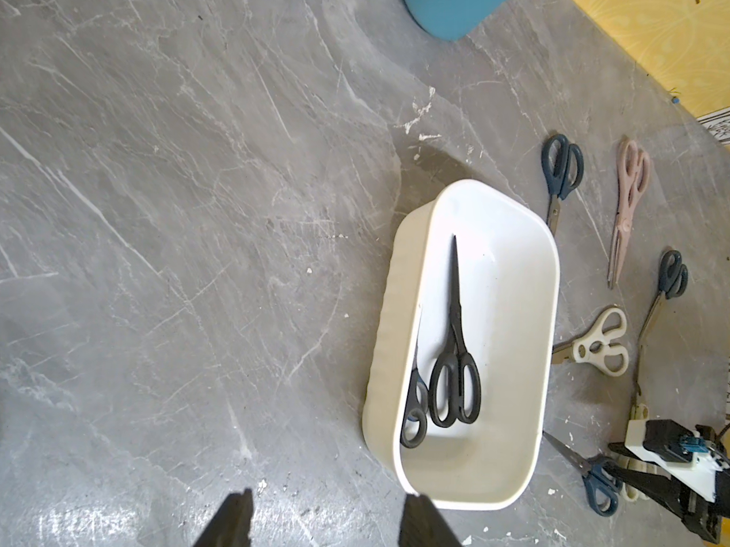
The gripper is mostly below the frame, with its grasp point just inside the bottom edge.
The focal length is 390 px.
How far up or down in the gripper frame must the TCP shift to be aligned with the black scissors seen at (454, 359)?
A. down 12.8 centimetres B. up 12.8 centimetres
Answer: A. down 12.8 centimetres
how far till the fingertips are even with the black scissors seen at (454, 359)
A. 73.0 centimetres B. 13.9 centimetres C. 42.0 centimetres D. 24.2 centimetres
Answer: D. 24.2 centimetres
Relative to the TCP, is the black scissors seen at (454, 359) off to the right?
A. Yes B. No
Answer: A. Yes
